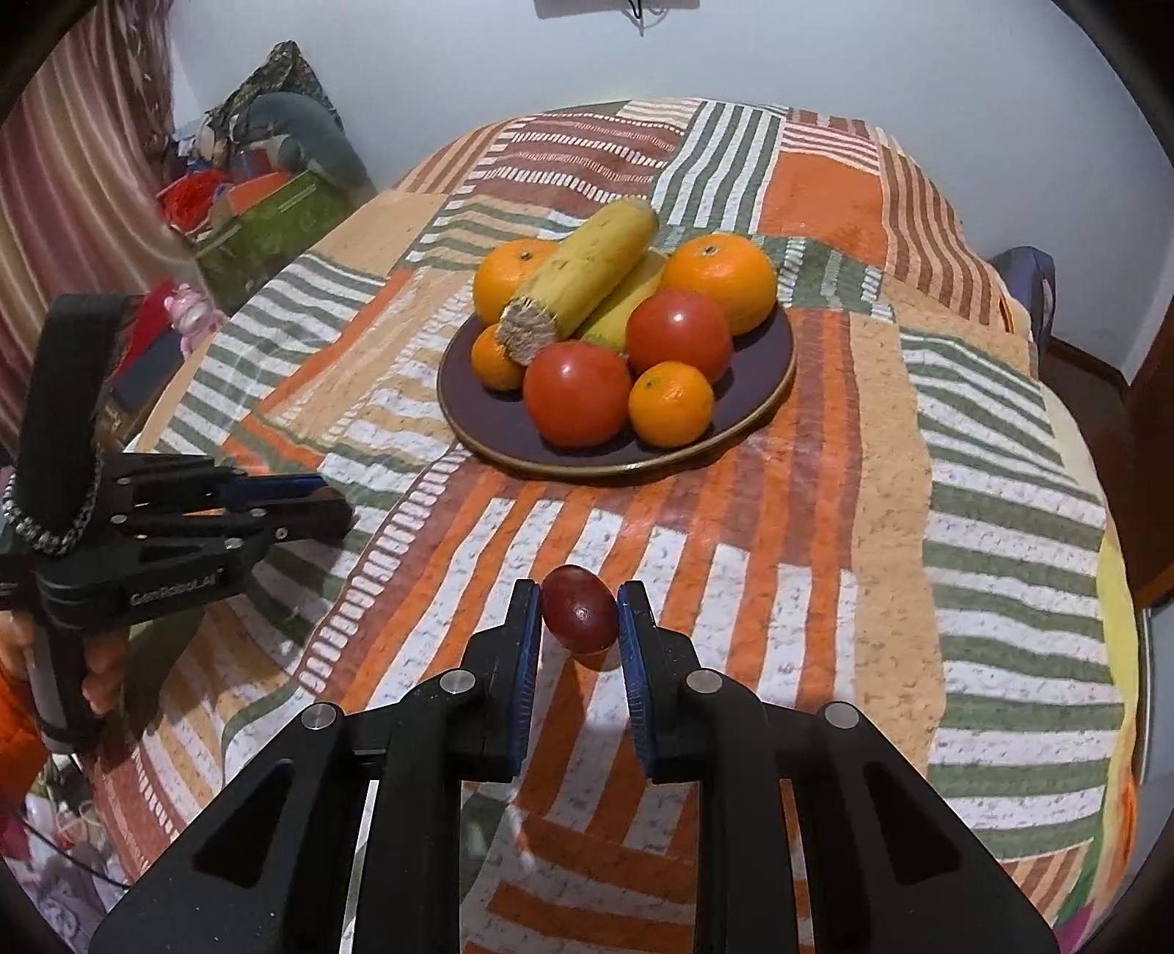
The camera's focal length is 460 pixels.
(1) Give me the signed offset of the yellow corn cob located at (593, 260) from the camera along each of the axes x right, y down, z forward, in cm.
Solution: 0.9, -10.5, 19.3
